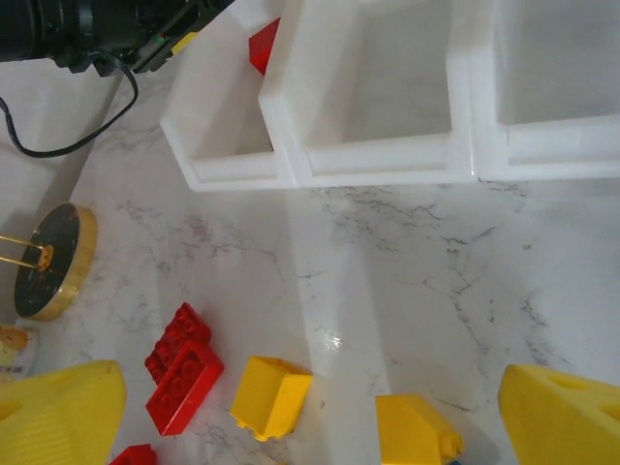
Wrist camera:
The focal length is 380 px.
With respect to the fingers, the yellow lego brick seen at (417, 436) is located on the right.
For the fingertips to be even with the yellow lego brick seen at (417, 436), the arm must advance 0.05 m.
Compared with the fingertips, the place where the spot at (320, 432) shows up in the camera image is lower.
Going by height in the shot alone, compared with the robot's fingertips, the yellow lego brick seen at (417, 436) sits lower.
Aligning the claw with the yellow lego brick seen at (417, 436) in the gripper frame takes 0.05 m to the right and 0.09 m down.
